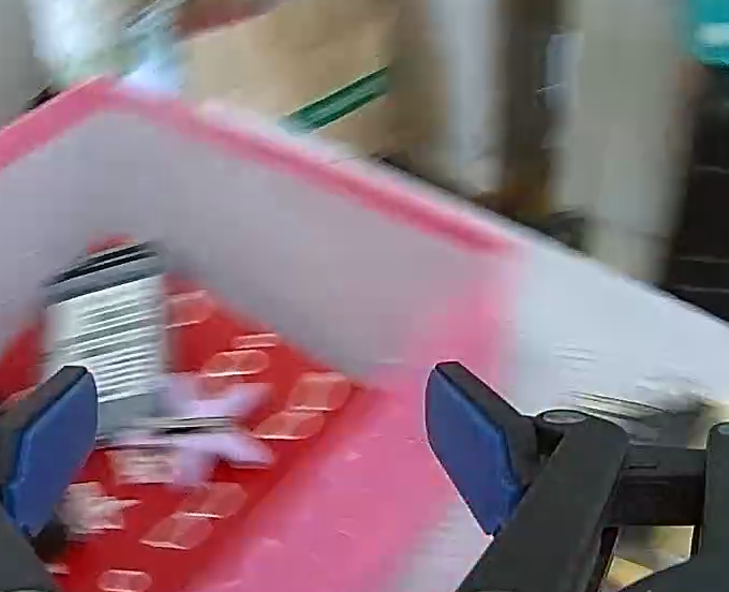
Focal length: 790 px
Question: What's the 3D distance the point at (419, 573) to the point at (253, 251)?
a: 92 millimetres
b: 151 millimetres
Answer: b

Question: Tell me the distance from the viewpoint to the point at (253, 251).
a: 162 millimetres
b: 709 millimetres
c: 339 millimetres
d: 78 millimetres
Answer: c

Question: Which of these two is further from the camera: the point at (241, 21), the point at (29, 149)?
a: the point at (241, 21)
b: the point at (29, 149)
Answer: a

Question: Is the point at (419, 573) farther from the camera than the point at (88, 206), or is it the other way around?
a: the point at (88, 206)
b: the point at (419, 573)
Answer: a

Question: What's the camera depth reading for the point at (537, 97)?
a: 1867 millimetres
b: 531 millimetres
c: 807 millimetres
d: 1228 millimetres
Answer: d

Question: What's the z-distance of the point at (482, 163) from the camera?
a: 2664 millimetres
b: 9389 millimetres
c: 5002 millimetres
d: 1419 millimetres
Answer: d

